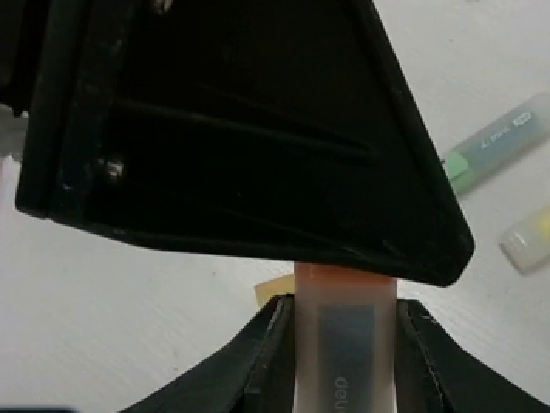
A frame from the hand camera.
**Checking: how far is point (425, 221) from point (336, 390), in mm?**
Close to 48 millimeters.

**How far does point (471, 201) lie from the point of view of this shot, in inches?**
Point (471, 201) sits about 13.2 inches away.

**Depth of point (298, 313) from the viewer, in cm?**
The camera is 14.2 centimeters from point (298, 313).

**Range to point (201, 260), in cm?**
It's roughly 34.7 centimeters from the lens.

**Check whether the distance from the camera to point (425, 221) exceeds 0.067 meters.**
yes

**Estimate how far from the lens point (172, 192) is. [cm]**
Close to 11.1 centimeters.

